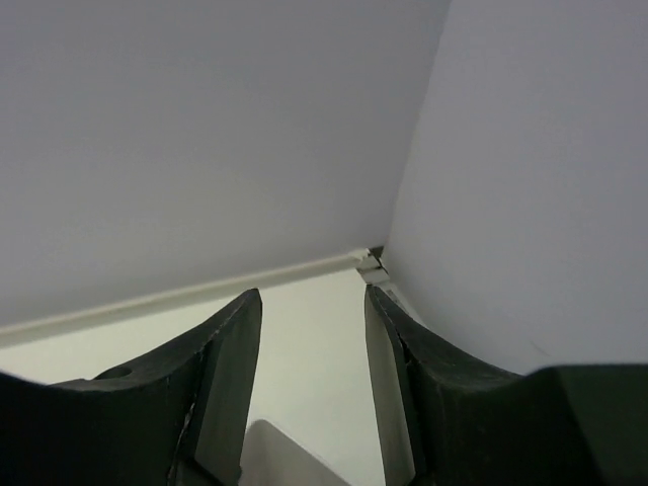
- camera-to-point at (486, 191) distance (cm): 41.1
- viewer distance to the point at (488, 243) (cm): 41.9
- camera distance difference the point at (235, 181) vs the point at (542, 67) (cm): 10.2
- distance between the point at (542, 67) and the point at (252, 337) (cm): 33.6
